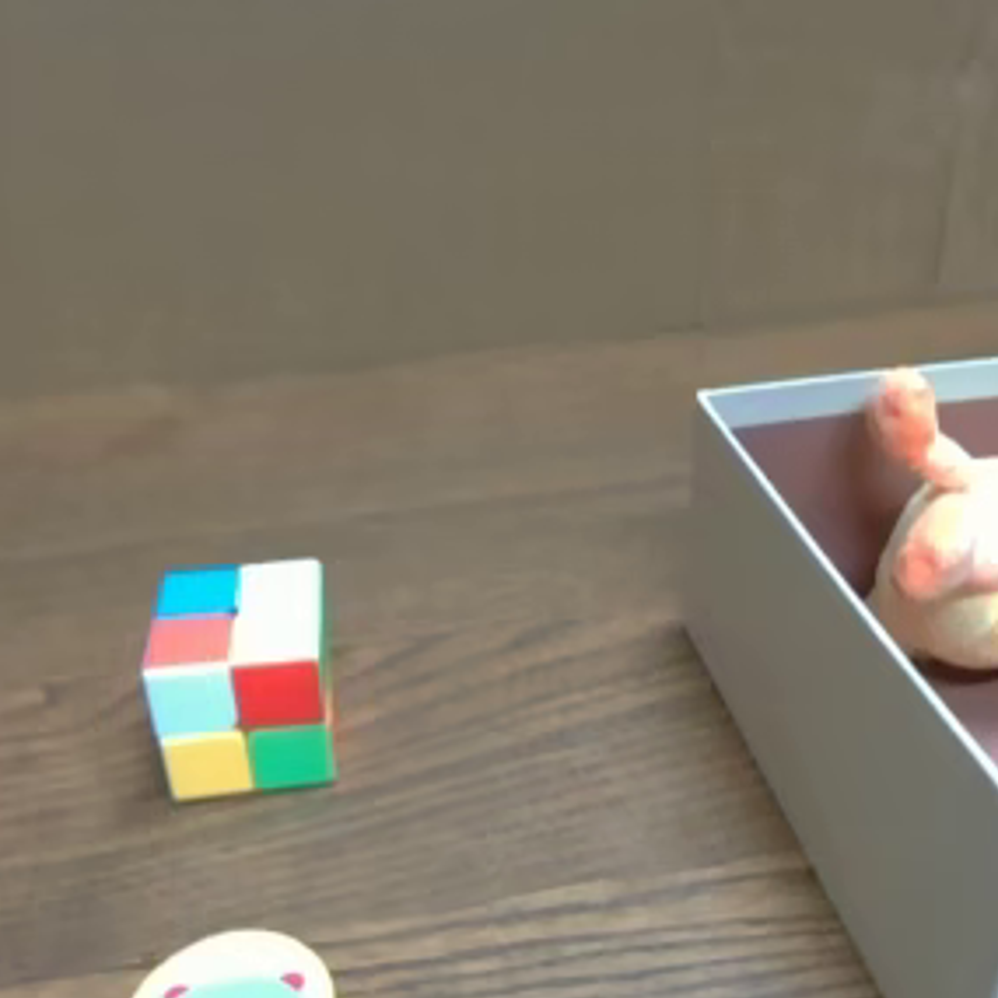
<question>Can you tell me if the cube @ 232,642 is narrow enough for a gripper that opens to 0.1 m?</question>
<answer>yep</answer>
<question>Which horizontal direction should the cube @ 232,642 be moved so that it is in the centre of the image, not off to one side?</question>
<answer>right</answer>
